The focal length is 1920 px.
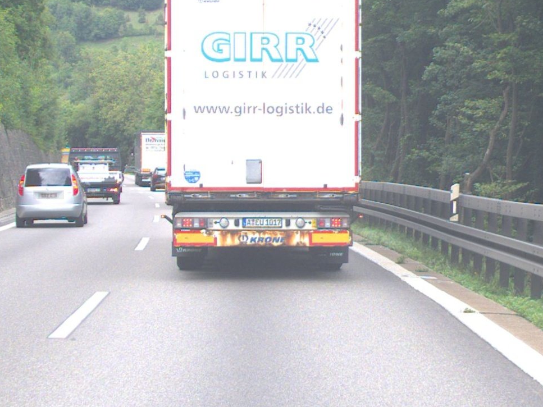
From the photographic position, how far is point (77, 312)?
19533mm

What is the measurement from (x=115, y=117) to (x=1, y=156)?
114ft

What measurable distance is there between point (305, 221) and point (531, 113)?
80.3 ft

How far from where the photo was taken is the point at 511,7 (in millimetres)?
47993

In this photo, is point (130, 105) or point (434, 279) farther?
point (434, 279)

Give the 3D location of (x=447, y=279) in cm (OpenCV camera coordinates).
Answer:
(239, 102, 2599)

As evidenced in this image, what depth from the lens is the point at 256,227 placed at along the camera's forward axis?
24449 millimetres

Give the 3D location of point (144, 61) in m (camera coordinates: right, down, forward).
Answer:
(-1.60, -1.79, 24.38)

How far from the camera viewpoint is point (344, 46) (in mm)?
24251

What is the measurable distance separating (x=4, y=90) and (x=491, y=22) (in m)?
18.2

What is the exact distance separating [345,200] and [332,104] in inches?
47.8

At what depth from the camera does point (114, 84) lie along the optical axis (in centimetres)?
2412

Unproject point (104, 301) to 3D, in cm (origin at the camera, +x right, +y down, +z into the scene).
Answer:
(-183, 106, 2114)

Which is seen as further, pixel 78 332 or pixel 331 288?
pixel 331 288

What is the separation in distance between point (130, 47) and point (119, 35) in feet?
0.69

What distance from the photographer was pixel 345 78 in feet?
79.6

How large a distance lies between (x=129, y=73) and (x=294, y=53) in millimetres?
2081

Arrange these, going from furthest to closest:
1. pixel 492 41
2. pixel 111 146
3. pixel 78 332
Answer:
1. pixel 111 146
2. pixel 492 41
3. pixel 78 332

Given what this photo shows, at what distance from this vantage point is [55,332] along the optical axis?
57.2 ft

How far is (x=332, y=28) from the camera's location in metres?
24.2

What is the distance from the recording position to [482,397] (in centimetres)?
1326

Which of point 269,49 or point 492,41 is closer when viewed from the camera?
point 269,49

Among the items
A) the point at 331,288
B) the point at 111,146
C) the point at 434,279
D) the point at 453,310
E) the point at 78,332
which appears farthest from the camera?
the point at 111,146
